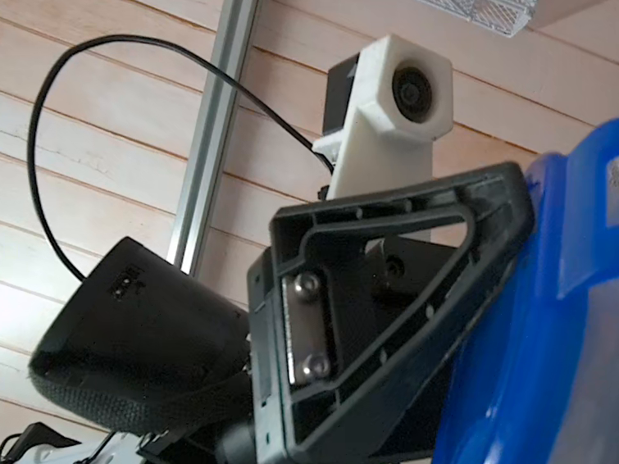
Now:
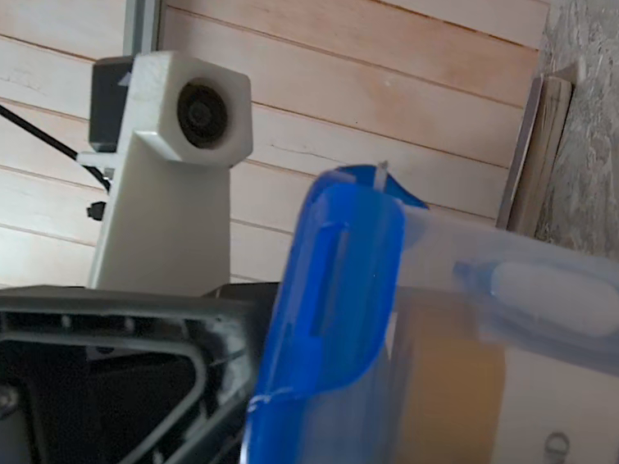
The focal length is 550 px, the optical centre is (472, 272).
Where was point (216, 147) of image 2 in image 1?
moved
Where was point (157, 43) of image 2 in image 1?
[225, 141]
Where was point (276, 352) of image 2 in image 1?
moved
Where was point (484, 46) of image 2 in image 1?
hidden
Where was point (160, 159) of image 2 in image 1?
moved
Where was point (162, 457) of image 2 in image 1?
moved
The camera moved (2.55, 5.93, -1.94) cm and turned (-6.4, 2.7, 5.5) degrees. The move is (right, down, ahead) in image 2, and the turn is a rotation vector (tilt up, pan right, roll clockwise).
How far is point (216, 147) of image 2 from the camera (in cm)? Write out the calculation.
Same point in image 1: it moved, so can't triangulate
Depth ≈ 18.5 cm
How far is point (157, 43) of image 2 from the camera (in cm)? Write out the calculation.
Same point in image 1: (225, 141)
Lens distortion: small, but non-square pixels can throw off triangulation
Depth ≈ 61.8 cm
